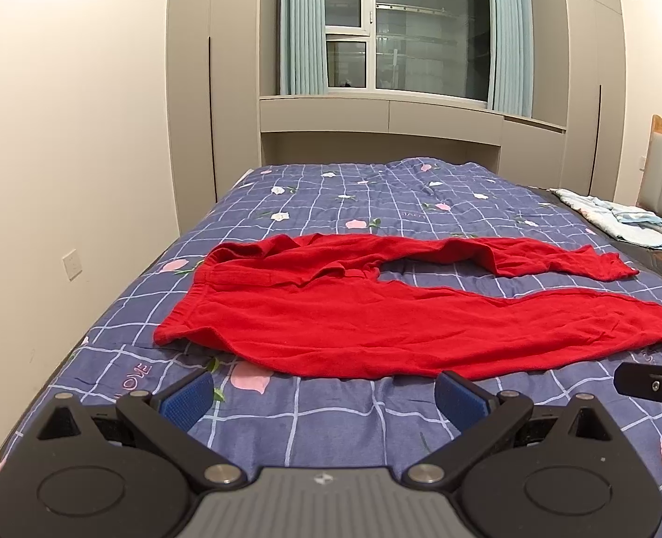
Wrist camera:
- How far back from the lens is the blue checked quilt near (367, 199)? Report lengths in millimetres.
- 865 mm
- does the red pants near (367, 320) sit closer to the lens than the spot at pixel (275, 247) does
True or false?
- true
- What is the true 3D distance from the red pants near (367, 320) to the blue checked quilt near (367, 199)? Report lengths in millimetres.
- 547 mm
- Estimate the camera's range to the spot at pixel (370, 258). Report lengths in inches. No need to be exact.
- 19 in
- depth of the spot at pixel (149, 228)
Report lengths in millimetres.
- 1613 mm
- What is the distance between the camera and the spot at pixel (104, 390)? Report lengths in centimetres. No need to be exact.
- 26 cm
